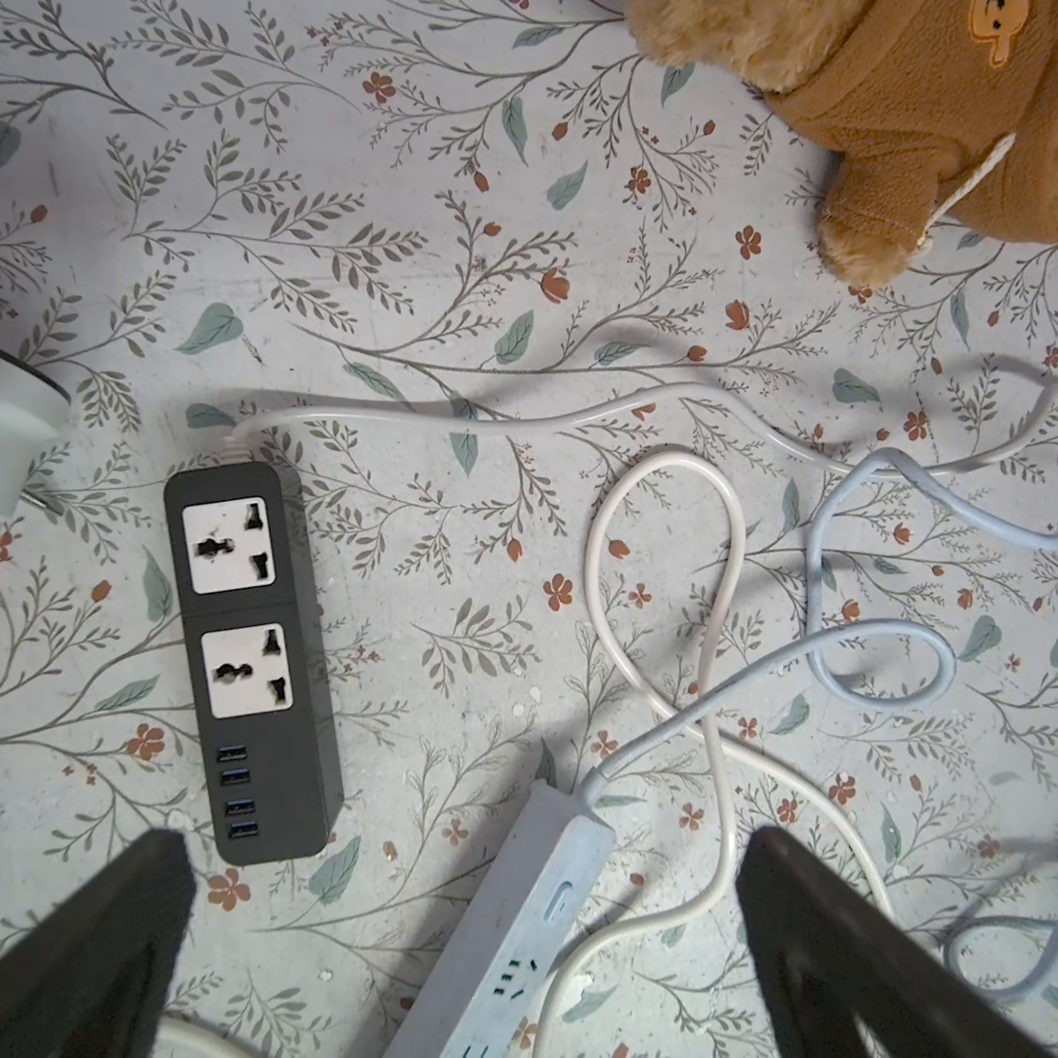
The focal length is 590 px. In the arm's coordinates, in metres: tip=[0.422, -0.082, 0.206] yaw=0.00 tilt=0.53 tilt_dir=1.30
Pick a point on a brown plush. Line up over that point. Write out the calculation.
Brown plush: pixel (957, 119)
Spot straight below the gripper: (417, 650)
Gap right in the image ≈ 0.247 m
Gap up in the image ≈ 0.234 m
Image right, in the arm's axes = (cos(yaw), sin(yaw)) = (cos(0.00), sin(0.00)) = (1.000, 0.000)
Image up, in the arm's axes = (-sin(yaw), cos(yaw)) = (0.000, 1.000)
Move = gap right × image right + gap up × image up = 0.247 × (1.000, 0.000) + 0.234 × (0.000, 1.000) = (0.247, 0.234) m
Target = tip + move = (0.422, -0.082) + (0.247, 0.234) = (0.669, 0.152) m
Length of the move = √(0.247² + 0.234²) = 0.340 m
Lined up already (within 0.02 m)? 0.340 ≥ 0.02, so no
